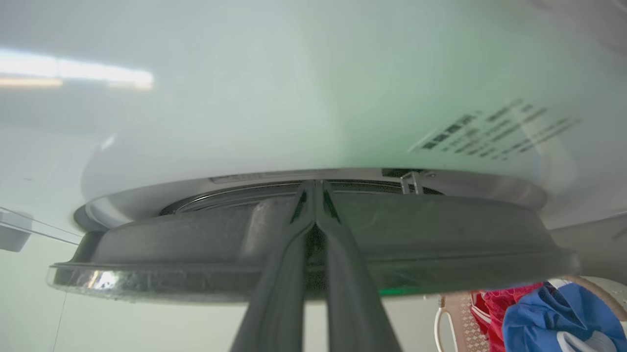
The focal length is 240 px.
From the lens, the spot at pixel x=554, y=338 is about 13.0 in away.
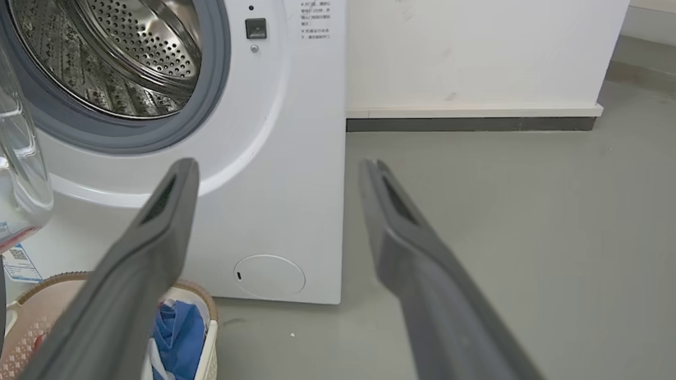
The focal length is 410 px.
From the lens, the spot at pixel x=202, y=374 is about 17.9 in away.
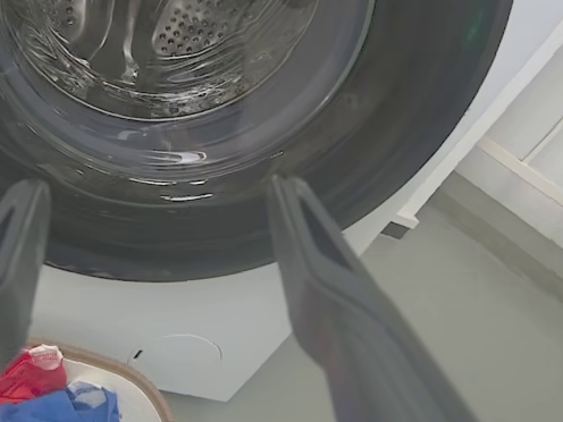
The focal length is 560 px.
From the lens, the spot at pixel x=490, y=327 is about 56.5 in away.
